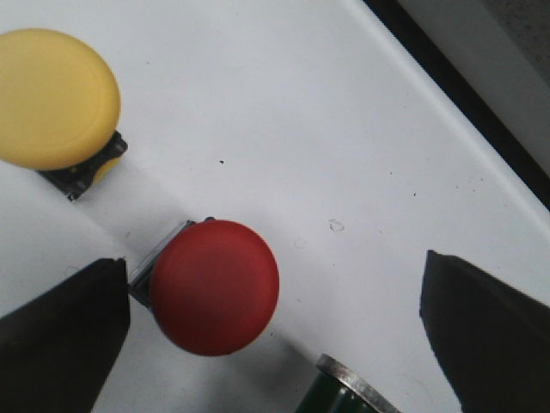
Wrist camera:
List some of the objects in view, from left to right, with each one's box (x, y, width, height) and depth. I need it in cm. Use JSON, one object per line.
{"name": "yellow push button", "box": [0, 28, 120, 142], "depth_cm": 11.4}
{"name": "red push button", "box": [150, 219, 128, 136], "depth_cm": 12.2}
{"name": "dark green cylinder", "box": [295, 354, 105, 59], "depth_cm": 14.1}

